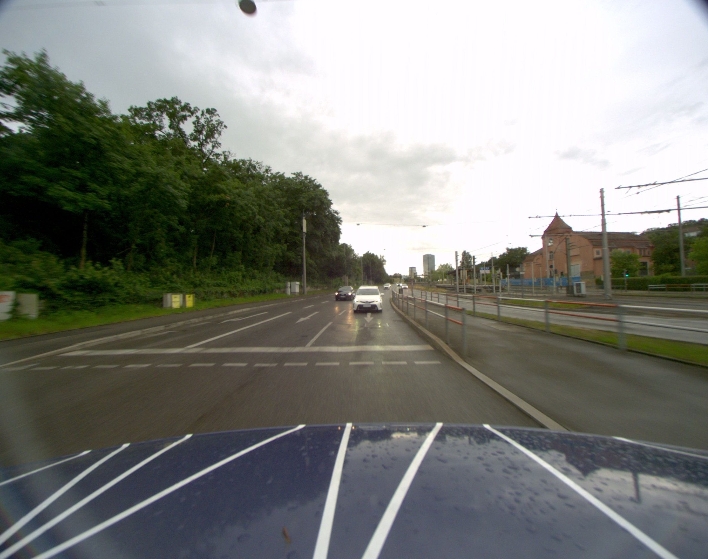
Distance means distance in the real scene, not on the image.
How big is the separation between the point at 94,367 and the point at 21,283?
8983 mm

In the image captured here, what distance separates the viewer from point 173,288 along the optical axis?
17449mm

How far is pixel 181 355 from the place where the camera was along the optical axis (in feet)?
22.7

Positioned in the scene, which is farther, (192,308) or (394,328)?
(192,308)

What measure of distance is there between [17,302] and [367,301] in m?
15.5

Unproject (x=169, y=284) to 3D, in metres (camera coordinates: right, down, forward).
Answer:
(-12.43, 0.34, 17.65)

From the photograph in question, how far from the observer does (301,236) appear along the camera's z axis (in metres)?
43.4

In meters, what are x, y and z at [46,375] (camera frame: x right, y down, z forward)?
(-6.66, 2.06, 5.57)

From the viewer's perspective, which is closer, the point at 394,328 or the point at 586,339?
the point at 586,339

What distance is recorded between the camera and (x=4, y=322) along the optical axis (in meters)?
9.84

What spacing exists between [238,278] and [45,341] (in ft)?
56.2

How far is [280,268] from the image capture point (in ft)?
153

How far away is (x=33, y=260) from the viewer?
1297 centimetres

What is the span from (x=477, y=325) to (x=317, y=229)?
128 ft

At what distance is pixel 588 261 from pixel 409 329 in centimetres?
7265

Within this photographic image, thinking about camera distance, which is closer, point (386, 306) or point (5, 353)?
point (5, 353)

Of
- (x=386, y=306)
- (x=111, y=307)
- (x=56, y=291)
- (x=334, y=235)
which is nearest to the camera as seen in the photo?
(x=56, y=291)

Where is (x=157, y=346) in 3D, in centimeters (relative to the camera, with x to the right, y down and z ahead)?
(-616, 208, 815)

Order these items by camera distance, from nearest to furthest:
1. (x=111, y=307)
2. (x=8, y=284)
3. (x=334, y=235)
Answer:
1. (x=8, y=284)
2. (x=111, y=307)
3. (x=334, y=235)

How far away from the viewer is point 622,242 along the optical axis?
206 feet

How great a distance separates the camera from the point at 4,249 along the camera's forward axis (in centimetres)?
1238

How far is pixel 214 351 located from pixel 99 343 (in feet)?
14.0

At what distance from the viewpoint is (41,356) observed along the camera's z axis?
22.5 feet
